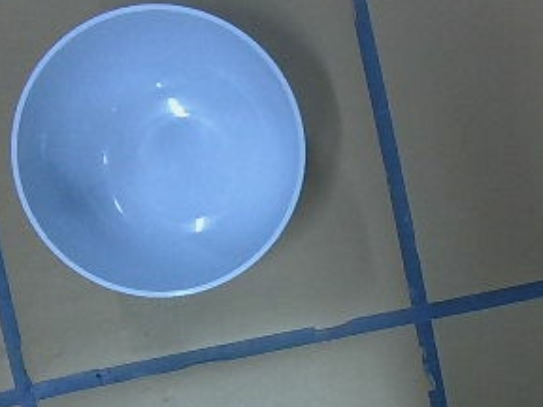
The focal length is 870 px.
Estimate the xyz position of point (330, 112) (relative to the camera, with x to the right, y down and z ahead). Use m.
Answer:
(0.036, -0.054, 0.531)

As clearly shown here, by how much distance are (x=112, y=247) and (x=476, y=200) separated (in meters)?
0.21

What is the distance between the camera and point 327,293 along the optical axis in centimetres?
52.3

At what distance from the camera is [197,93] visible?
0.52 m

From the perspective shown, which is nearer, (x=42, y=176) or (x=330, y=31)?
(x=42, y=176)

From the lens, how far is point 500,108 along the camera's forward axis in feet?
1.70

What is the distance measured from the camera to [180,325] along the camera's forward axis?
53.2cm

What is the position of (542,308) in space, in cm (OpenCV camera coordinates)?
(16.2, 6.2, 50.8)

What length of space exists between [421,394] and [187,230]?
16.9 cm

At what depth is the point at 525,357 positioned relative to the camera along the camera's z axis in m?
0.51

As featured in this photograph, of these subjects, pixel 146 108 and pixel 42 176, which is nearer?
pixel 42 176

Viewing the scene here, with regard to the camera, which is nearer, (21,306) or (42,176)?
(42,176)

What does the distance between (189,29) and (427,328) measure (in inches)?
8.50

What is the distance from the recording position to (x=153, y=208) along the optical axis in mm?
527

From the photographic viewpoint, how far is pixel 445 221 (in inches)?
20.41

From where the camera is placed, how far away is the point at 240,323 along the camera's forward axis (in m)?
0.53

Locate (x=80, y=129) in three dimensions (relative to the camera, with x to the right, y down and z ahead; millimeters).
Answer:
(-104, -40, 510)

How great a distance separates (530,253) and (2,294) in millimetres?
317

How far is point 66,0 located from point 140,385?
0.762 ft

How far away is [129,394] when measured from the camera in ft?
1.75

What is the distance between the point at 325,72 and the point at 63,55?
148 mm
